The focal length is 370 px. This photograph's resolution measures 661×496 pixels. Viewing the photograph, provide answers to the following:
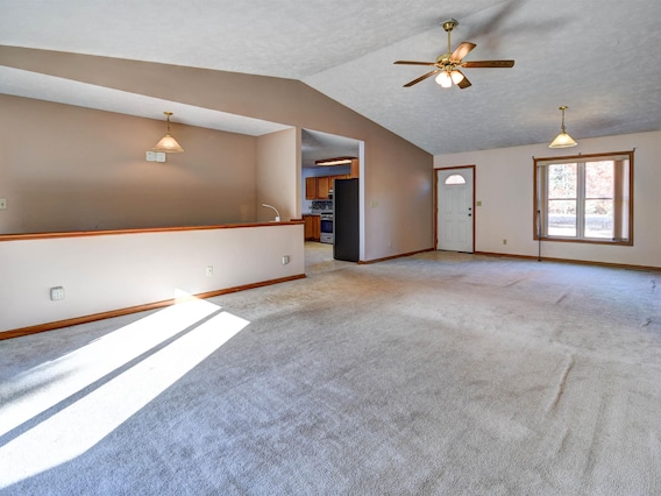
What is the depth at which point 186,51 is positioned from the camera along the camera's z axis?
4.02 metres

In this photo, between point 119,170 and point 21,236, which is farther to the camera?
point 119,170

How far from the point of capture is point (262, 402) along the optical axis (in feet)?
7.27

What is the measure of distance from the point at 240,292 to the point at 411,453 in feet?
12.1

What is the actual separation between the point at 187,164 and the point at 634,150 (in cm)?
753

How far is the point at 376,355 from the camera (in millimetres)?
2864

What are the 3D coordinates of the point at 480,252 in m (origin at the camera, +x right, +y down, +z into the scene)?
(3.49, 0.09, 8.59)

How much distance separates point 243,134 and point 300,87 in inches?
48.5

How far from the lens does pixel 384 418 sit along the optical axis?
2024 mm

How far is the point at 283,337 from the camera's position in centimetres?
329

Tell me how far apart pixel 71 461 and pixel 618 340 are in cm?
388

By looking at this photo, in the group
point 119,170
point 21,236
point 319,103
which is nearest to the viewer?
point 21,236

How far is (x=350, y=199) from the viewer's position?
7.42 meters

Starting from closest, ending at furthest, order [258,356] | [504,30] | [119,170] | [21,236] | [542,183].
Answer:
[258,356] < [21,236] < [504,30] < [119,170] < [542,183]

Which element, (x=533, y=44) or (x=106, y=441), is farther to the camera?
(x=533, y=44)

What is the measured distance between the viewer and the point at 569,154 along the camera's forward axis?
7.13 meters

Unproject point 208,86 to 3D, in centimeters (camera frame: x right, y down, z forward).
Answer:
(-151, -201, 470)

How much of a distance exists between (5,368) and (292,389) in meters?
2.11

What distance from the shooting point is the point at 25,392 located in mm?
2365

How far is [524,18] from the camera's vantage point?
3852 mm

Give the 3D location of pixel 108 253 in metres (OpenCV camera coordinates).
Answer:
(-2.31, 0.05, 3.96)

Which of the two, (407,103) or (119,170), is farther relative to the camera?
(407,103)

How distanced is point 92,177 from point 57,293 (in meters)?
1.79
